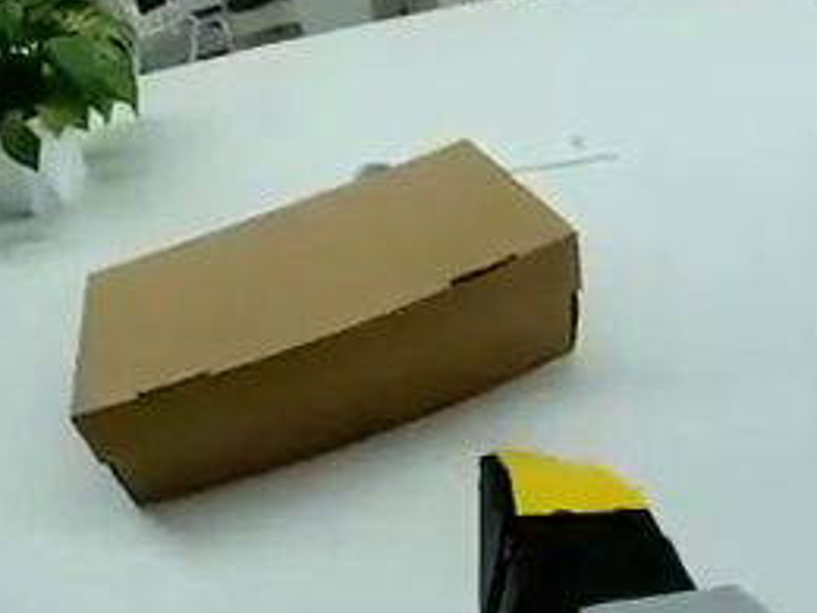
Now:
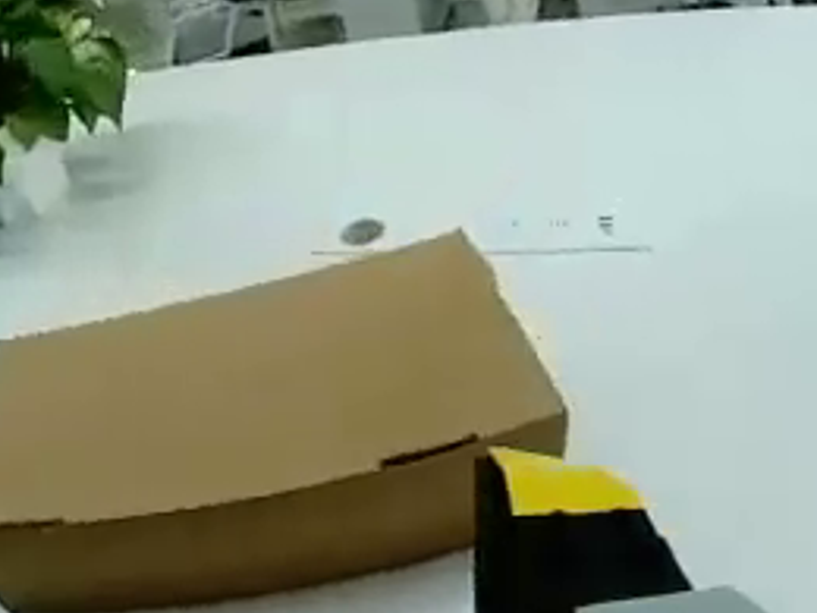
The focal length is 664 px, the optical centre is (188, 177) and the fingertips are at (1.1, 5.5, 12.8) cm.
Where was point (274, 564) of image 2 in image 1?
[368, 402]
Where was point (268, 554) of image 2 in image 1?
[364, 391]
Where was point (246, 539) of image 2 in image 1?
[348, 373]
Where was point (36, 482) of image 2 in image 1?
[166, 356]
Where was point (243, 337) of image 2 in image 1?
[309, 232]
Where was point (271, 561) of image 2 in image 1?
[366, 398]
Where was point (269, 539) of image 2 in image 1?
[365, 372]
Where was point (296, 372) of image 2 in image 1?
[361, 245]
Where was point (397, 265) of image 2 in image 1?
[416, 168]
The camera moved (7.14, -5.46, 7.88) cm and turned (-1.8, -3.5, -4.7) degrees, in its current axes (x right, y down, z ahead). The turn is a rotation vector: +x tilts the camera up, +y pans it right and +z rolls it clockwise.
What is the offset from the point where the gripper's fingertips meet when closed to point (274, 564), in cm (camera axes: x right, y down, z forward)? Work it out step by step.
Match in image 1: (368, 402)
Lens distortion: too large to triangulate
Depth by eye ≈ 26.4 cm
Right of the camera ≈ 3.9 cm
Down from the camera ≈ 17.7 cm
From the fingertips = (right, down, depth) − fingertips = (3.9, 17.7, 26.4) − (1.1, 5.5, 12.8) = (2.8, 12.2, 13.6) cm
Between the fingers? no
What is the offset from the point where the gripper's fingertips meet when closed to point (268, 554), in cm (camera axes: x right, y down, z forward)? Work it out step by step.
Match in image 1: (364, 391)
Lens distortion: too large to triangulate
Depth by eye ≈ 26.0 cm
Right of the camera ≈ 3.6 cm
Down from the camera ≈ 16.8 cm
From the fingertips = (right, down, depth) − fingertips = (3.6, 16.8, 26.0) − (1.1, 5.5, 12.8) = (2.5, 11.3, 13.2) cm
Between the fingers? no
